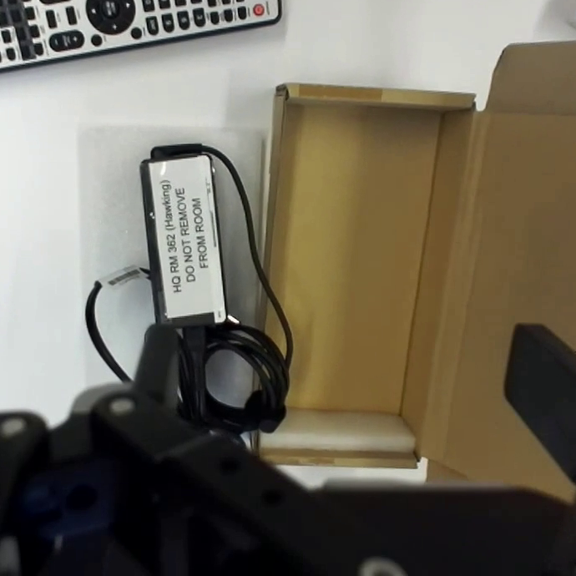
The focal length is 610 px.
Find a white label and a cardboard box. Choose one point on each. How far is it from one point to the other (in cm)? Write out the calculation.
White label: pixel (182, 178), depth ≈ 39.9 cm
Cardboard box: pixel (472, 239), depth ≈ 39.1 cm
Offset across the image ≈ 19.0 cm
Depth offset = 39.9 - 39.1 = 0.8 cm
Distance = √(offset across the image² + depth offset²) = √(19.0² + 0.8²) = 19.0 cm
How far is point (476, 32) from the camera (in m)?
0.41
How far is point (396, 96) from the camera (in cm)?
37.3
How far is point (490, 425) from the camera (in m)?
0.39
